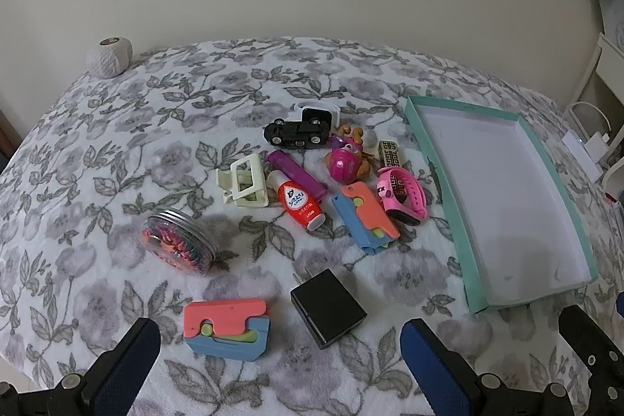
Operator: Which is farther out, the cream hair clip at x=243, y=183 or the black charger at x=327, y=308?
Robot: cream hair clip
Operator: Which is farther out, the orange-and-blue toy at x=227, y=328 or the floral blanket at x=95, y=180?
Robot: floral blanket
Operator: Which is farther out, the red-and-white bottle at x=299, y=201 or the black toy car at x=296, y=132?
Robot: black toy car
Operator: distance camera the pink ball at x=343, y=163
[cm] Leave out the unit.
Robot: 27.1
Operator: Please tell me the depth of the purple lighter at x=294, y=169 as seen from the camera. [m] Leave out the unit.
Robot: 0.300
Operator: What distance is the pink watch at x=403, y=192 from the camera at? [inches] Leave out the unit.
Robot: 10.7
